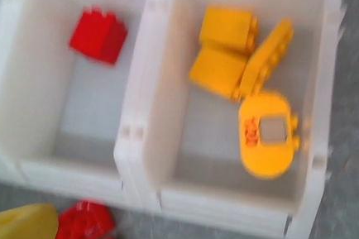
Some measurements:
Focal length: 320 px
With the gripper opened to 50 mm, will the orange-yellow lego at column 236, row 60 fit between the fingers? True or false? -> True
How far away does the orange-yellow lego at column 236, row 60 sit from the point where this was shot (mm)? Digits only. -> 252
